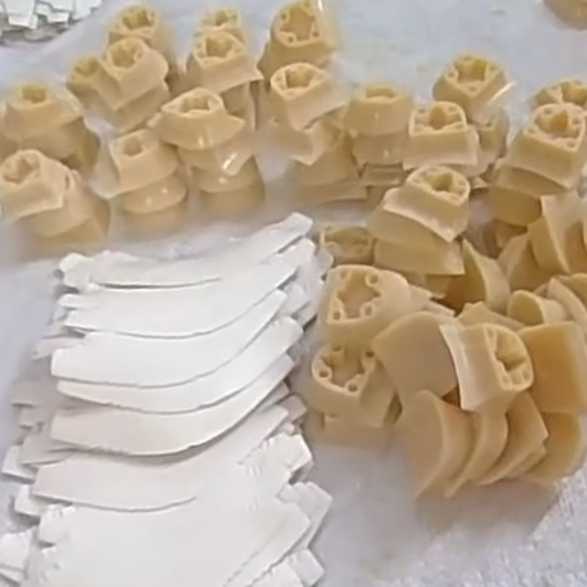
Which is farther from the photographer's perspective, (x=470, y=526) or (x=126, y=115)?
(x=126, y=115)

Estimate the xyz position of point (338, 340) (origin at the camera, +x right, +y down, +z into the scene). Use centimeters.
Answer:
(2.2, 2.2, 43.5)

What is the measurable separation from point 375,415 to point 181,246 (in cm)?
17.5

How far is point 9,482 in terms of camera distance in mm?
445

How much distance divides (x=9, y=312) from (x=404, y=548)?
253 mm

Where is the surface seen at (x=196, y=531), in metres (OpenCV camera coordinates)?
(-0.043, 0.105, 0.408)

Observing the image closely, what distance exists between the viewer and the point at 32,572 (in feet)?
1.331

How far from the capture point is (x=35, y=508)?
0.427 m

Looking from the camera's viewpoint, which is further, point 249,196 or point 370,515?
point 249,196

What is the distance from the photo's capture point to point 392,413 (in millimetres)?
434

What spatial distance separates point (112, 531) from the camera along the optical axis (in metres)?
0.411

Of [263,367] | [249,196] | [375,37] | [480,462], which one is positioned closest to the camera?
[480,462]

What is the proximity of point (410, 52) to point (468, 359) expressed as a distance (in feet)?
1.109

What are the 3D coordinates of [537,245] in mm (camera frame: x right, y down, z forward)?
(127, -25, 470)

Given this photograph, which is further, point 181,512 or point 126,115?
point 126,115

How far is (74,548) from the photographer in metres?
0.407

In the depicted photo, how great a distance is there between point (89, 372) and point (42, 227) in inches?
5.50

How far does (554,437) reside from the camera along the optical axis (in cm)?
40.6

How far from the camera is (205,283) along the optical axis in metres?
0.489

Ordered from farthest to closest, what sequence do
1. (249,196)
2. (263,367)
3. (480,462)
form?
1. (249,196)
2. (263,367)
3. (480,462)

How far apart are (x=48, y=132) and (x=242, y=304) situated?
193 mm

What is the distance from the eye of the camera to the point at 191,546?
1.325 feet

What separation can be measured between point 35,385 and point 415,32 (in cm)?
38.5
